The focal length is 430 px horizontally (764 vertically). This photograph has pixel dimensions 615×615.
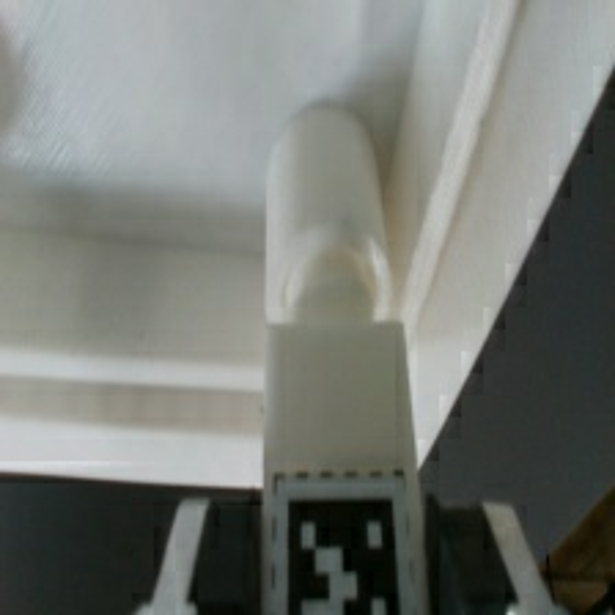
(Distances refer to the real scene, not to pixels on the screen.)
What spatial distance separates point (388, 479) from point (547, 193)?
0.058 meters

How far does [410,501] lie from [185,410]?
0.091 metres

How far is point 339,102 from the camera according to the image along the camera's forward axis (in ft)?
0.386

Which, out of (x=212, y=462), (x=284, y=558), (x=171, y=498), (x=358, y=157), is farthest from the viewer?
(x=171, y=498)

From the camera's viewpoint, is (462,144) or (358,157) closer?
(462,144)

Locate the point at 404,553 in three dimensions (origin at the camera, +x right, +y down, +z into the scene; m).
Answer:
(0.015, 0.023, 0.071)

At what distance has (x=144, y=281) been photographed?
5.10 inches

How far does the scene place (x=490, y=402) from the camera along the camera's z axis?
19.7cm

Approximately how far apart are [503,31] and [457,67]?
0.037ft

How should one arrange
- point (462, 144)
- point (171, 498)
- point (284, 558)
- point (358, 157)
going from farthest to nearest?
1. point (171, 498)
2. point (358, 157)
3. point (462, 144)
4. point (284, 558)

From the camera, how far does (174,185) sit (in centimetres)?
12.7

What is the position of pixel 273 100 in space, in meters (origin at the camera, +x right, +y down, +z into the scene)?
(-0.010, -0.031, 0.116)

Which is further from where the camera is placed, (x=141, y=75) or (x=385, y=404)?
(x=141, y=75)

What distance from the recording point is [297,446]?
78 millimetres

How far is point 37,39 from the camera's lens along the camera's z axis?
105 millimetres

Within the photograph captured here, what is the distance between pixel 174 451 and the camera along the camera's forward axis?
5.72 inches

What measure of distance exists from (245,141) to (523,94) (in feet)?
0.229

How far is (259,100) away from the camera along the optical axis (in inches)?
4.56

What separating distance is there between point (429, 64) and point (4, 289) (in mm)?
119

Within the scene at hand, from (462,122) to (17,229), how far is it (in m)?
0.124

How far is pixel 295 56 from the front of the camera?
0.363ft

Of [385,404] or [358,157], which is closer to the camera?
[385,404]

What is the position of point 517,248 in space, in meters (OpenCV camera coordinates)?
(0.051, -0.008, 0.108)
